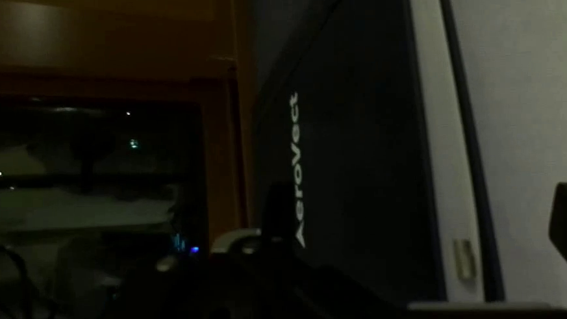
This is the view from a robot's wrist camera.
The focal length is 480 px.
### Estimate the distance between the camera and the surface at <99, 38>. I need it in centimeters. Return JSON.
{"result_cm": 32.4}

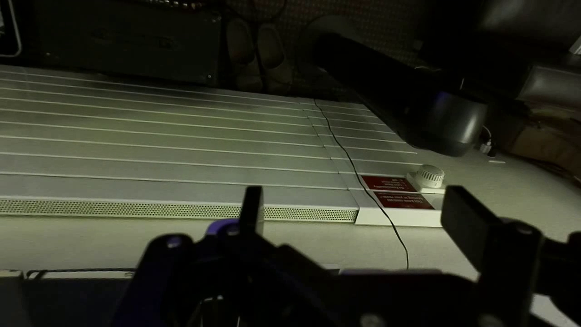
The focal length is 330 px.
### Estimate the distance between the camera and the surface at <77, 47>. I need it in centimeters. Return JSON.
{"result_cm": 92.3}

